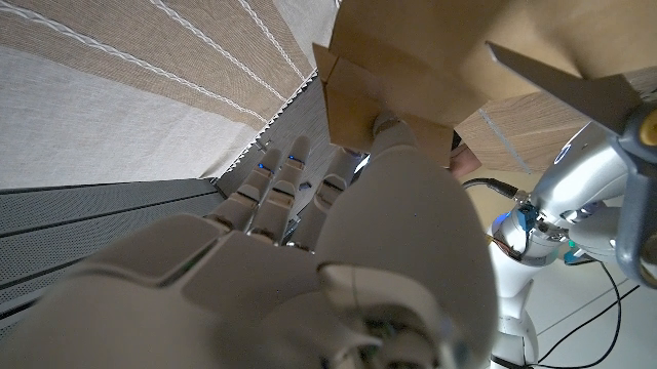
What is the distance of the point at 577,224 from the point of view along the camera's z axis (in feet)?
0.733

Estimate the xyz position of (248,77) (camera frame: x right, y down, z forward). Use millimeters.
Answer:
(-249, -316, 679)

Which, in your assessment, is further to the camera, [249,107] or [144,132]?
[249,107]

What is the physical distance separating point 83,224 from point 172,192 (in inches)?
22.68

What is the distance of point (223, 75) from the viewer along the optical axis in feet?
1.977

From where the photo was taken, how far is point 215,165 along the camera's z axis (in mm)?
931

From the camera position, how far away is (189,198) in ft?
5.886

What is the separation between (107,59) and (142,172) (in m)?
0.347

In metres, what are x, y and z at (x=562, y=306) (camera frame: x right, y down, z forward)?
(0.934, 0.433, 0.931)

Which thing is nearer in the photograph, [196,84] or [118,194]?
[196,84]

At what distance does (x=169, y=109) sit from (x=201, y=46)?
0.546ft

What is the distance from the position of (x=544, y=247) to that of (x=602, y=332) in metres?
0.965

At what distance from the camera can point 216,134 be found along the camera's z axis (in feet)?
2.547

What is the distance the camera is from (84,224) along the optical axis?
1099 millimetres

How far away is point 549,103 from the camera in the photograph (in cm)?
37.6

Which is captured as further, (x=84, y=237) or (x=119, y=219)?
(x=119, y=219)

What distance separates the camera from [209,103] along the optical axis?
64.1 centimetres

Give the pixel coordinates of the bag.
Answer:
[412,62]
